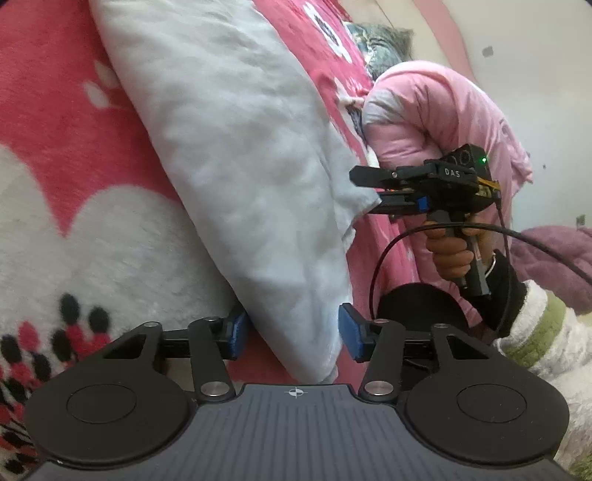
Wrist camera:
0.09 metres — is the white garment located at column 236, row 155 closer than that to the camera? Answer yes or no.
No
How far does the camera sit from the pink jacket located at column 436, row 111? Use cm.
45.0 centimetres
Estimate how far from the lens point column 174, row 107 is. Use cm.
11.8 centimetres
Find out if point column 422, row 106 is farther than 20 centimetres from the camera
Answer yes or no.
Yes
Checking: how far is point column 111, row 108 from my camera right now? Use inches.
4.5 inches
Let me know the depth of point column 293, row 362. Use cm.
15.8 centimetres
